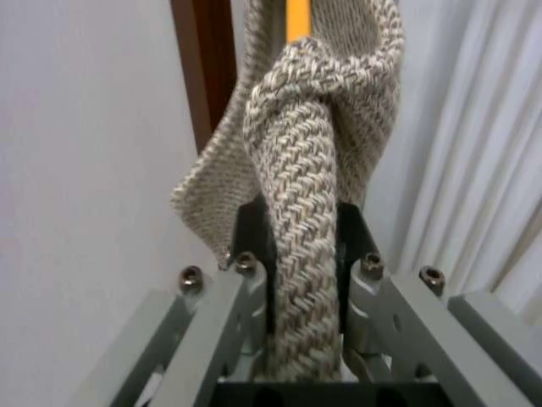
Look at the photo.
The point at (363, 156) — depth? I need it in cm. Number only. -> 12.6
